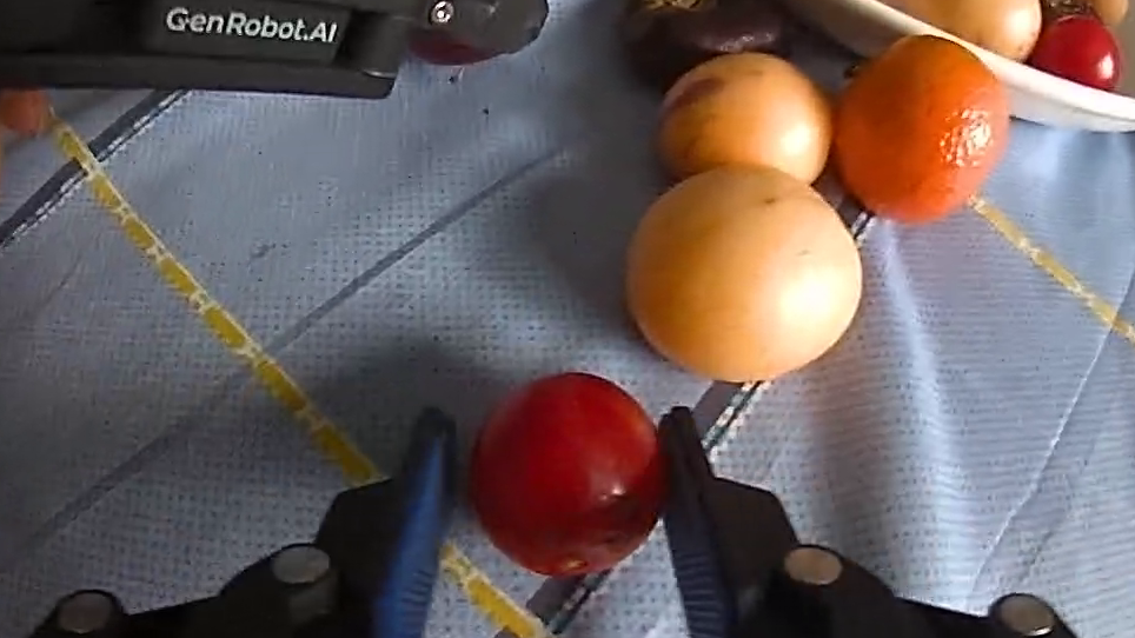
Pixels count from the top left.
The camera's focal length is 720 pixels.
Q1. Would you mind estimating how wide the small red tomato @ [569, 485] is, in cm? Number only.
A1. 3.2

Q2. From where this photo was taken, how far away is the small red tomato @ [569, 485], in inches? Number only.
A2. 4.0

